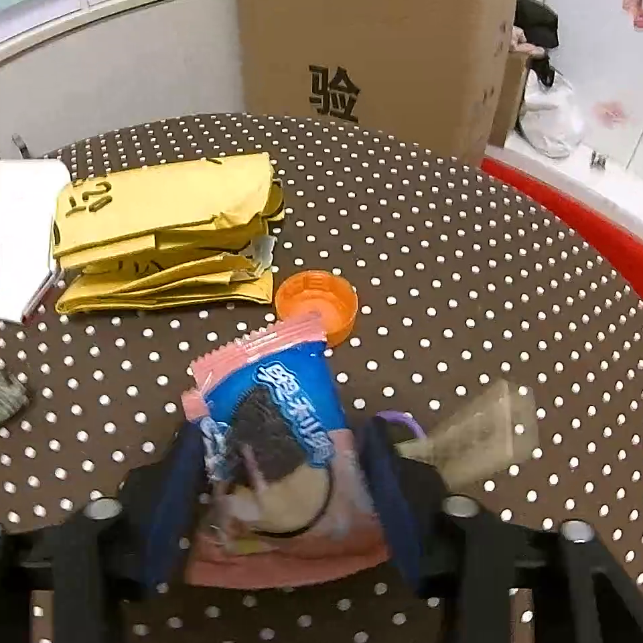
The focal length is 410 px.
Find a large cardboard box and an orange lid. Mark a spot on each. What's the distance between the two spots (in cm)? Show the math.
Large cardboard box: at (392, 41), depth ≈ 50.3 cm
Orange lid: at (318, 292), depth ≈ 15.3 cm
Offset across the image ≈ 44.8 cm
Depth offset = 50.3 - 15.3 = 35.0 cm
Straight-line distance = sqrt(offset across the image^2 + depth offset^2) = sqrt(44.8^2 + 35.0^2) = 56.9 cm
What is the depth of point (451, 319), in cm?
15.5
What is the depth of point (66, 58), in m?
0.464
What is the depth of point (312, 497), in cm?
9.8
